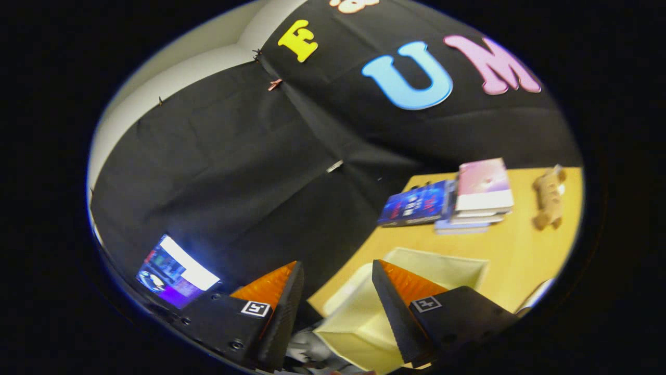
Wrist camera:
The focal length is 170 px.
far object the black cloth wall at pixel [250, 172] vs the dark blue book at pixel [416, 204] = The black cloth wall
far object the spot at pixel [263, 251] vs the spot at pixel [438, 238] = The spot at pixel [263, 251]
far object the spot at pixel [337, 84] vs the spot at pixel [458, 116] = The spot at pixel [337, 84]
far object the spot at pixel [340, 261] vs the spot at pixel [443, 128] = The spot at pixel [340, 261]
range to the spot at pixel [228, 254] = 65.0 centimeters
